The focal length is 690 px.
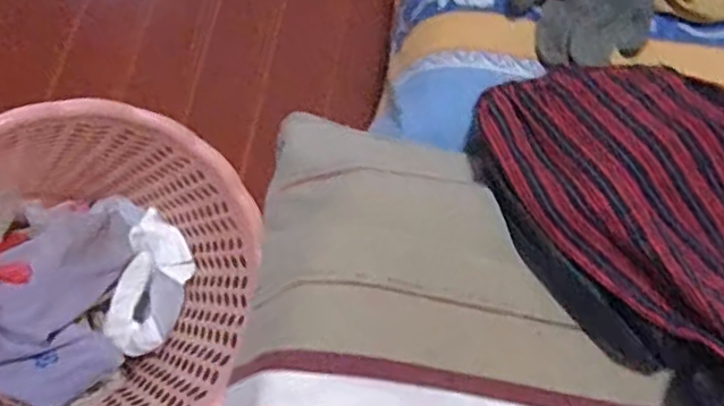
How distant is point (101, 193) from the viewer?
0.689 meters

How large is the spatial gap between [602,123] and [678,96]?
0.053 m

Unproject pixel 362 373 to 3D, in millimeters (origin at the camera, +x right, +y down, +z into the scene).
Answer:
(0, 112, 451)

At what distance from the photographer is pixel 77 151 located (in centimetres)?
58.1

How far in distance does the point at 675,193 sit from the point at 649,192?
0.016 m

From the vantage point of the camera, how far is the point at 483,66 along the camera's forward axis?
587 mm

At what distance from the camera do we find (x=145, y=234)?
0.656 m

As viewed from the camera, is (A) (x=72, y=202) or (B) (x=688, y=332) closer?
(B) (x=688, y=332)

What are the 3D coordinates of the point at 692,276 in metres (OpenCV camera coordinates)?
(0.209, 0.046, 0.433)

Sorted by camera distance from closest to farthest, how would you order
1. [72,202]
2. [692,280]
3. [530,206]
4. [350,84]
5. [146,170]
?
[692,280], [530,206], [146,170], [72,202], [350,84]

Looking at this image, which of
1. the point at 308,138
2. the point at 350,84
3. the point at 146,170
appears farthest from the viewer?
the point at 350,84

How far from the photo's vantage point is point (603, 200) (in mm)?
451

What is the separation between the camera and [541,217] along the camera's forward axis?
473 millimetres

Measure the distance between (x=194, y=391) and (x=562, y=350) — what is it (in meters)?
0.307

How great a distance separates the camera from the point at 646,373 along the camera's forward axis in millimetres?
480

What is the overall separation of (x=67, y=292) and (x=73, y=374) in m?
0.071

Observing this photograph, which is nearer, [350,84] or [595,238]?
[595,238]

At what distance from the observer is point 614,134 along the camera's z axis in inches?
18.05

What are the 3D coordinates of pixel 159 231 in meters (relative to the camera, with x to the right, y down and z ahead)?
(-0.196, 0.028, 0.663)

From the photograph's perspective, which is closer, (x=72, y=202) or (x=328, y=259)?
(x=328, y=259)

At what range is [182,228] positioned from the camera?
663mm

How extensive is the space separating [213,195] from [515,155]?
26.7 cm
